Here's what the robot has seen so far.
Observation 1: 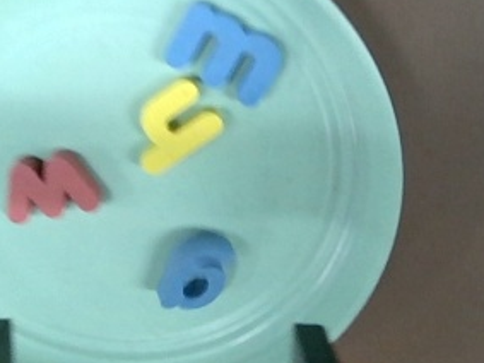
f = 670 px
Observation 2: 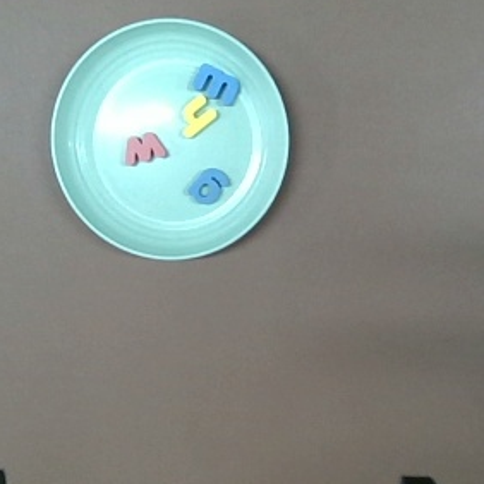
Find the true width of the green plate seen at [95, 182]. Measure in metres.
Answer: 0.200 metres
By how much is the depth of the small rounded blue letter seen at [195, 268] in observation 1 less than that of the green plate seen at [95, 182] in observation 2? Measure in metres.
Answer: 0.324 metres
